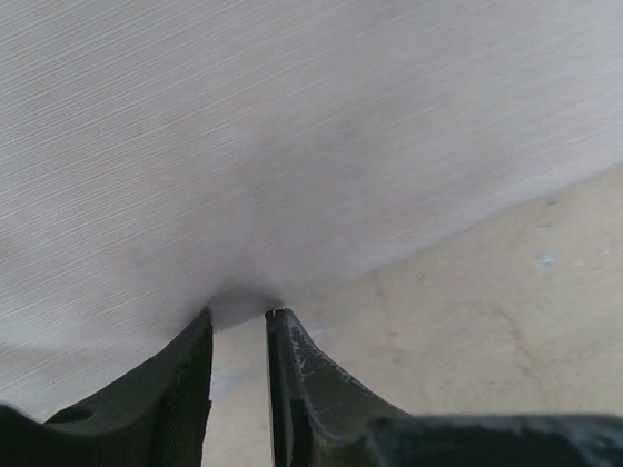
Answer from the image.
How far do you reckon the spot at (x=109, y=225) is from the spot at (x=314, y=176)? (in inches) Use a full sentence.
Answer:
The 3D distance between the spot at (x=109, y=225) and the spot at (x=314, y=176) comes to 2.4 inches.
whether the spot at (x=594, y=82) is farther from the viewer than the spot at (x=80, y=411)
Answer:
Yes.
If I'm looking through this camera, how far away is the spot at (x=345, y=53)? (in inches) Use a full sentence.
Answer:
The depth of the spot at (x=345, y=53) is 4.9 inches.
Of the spot at (x=109, y=225) and the spot at (x=492, y=338), which is a longer way from the camera? Use a full sentence.
Answer:
Between the spot at (x=492, y=338) and the spot at (x=109, y=225), the one that lies farther from the camera is the spot at (x=492, y=338).
What is the depth value of the spot at (x=314, y=176)? (in inches) Use a full sentence.
Answer:
Seen from the camera, the spot at (x=314, y=176) lies at a depth of 5.5 inches.
Please give distance of the spot at (x=594, y=82) from the spot at (x=80, y=411). (in inches) Use a full sentence.
Answer:
Between the spot at (x=594, y=82) and the spot at (x=80, y=411), the distance is 6.0 inches.
